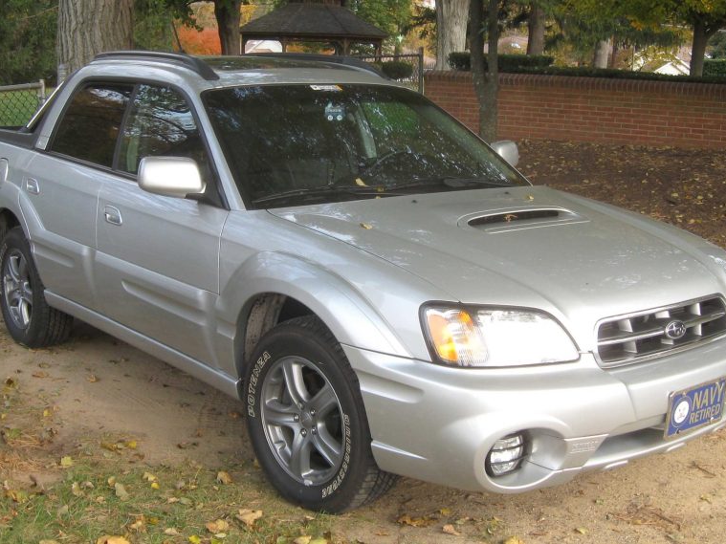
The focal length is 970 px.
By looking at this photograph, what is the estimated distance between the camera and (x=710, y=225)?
9686 millimetres

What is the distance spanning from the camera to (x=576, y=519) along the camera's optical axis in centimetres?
399

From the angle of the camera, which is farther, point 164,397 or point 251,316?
point 164,397

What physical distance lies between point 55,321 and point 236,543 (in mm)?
2790

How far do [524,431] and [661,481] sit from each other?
4.19ft

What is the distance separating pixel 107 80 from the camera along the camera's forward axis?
18.0 feet

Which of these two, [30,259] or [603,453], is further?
[30,259]

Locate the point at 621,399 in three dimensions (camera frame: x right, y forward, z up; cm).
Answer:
(91, 342, -45)

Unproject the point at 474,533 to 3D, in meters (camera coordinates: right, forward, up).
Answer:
(0.45, 3.86, -1.04)

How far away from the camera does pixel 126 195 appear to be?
488 centimetres

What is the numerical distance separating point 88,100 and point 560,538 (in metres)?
3.59

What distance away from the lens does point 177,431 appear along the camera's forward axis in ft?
16.2

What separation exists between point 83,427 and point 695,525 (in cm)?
296

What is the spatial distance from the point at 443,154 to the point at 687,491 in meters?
2.05

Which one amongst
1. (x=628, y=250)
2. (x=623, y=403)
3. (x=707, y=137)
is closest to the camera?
(x=623, y=403)

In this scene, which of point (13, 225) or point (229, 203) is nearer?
point (229, 203)

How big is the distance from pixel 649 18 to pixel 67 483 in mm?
12091

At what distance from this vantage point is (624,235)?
14.0ft

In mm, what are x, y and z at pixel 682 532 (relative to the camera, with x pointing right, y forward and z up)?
(1280, 3877, -1042)

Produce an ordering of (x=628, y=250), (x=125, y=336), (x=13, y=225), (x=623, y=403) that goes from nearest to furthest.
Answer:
1. (x=623, y=403)
2. (x=628, y=250)
3. (x=125, y=336)
4. (x=13, y=225)

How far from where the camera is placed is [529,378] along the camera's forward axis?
3.38 m

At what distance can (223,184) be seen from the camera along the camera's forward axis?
436 centimetres

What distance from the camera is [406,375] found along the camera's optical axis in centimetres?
341
